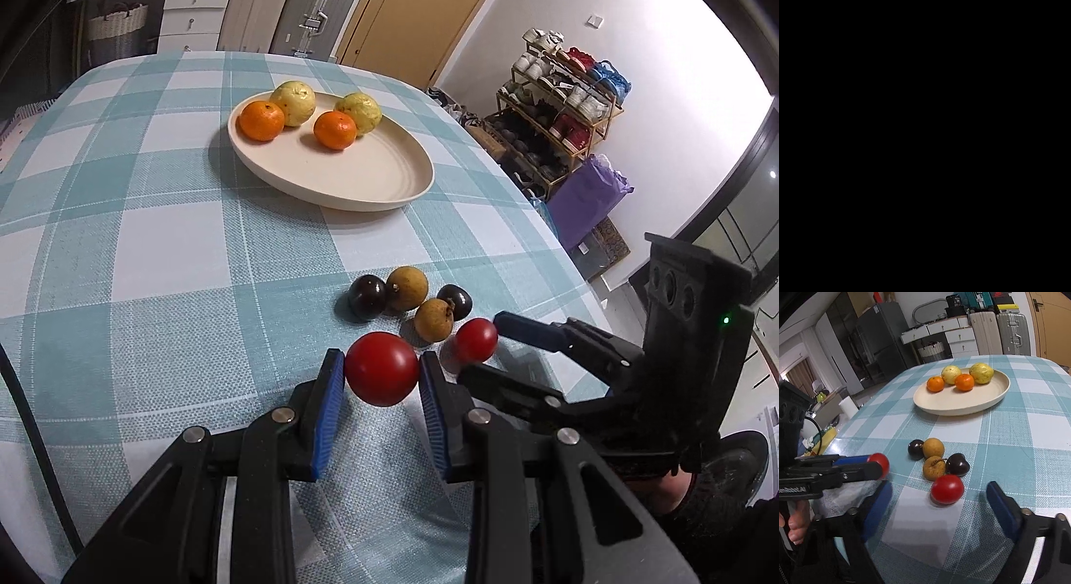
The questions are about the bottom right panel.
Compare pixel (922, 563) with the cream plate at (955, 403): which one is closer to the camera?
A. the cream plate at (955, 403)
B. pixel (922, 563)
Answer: B.
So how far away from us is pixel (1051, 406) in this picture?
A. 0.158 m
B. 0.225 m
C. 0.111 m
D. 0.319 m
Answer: A.
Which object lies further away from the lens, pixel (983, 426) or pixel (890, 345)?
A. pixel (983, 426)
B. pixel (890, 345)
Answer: B.
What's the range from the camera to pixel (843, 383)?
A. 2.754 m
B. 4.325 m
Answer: A.
